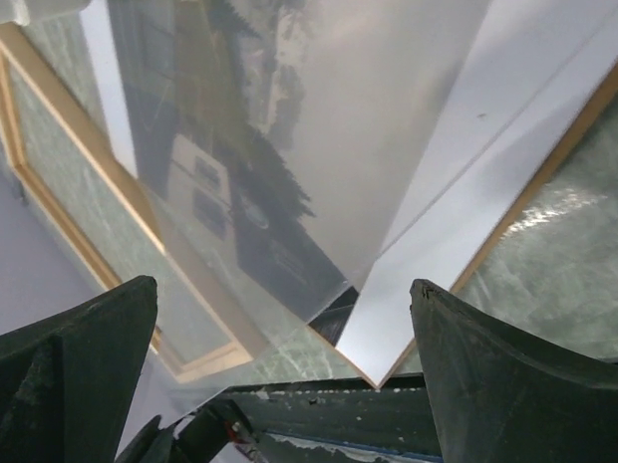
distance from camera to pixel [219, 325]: 45.7 centimeters
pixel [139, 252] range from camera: 51.5 centimeters
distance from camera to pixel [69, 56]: 35.1 centimeters
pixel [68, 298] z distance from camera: 86.8 centimeters
